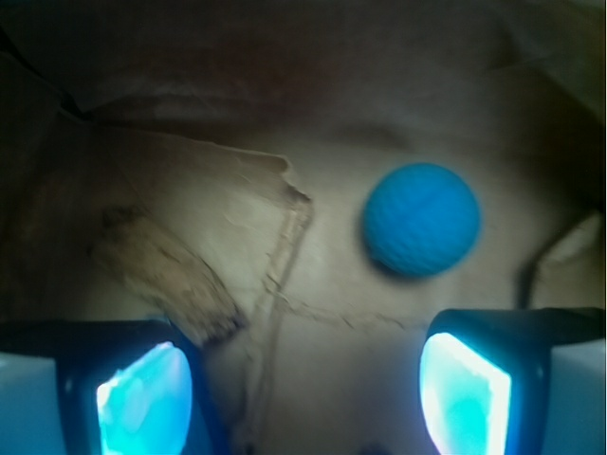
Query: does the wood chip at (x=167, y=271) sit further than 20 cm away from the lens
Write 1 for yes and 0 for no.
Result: 0
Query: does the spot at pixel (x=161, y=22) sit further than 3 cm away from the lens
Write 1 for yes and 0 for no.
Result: 1
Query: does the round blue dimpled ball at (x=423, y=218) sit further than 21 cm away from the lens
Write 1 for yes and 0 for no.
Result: 0
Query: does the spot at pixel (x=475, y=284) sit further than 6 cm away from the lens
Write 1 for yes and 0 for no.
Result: 1
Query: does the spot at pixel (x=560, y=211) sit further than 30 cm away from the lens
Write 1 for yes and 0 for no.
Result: 0
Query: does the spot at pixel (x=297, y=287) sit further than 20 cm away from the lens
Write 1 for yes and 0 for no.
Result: 0
